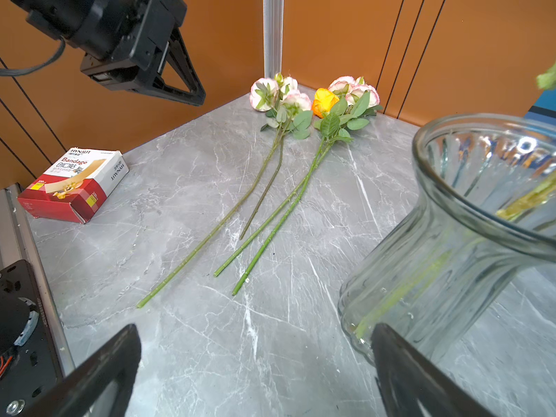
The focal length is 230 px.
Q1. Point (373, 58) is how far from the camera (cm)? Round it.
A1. Around 59 cm.

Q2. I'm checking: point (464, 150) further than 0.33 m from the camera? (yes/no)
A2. No.

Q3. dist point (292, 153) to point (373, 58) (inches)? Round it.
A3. Around 13 in.

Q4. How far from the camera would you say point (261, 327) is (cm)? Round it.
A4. Around 28 cm.

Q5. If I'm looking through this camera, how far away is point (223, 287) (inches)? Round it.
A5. Around 12 in.

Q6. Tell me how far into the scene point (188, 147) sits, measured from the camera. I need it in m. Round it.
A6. Around 0.50 m.

